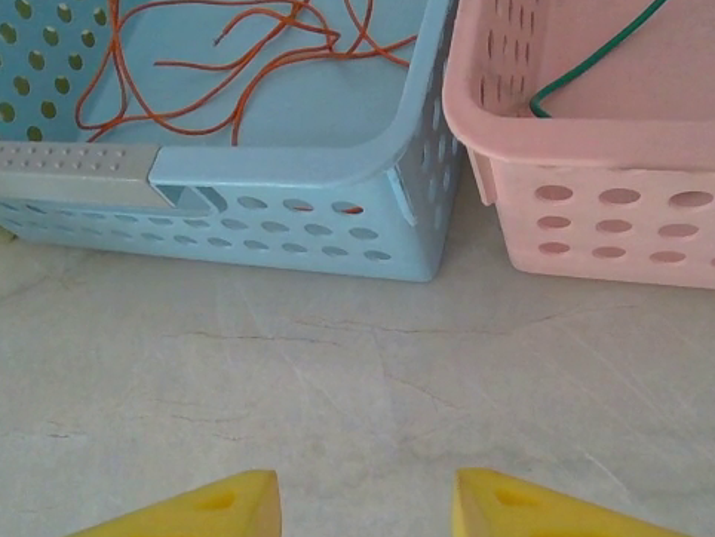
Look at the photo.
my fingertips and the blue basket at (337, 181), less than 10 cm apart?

yes

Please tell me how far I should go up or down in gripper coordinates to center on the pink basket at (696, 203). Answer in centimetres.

Go 3.0 cm up.

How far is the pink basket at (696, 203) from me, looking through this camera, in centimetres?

Its depth is about 13.0 cm.

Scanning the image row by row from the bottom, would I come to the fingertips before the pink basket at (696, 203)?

Yes.

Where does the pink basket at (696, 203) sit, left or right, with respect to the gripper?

right

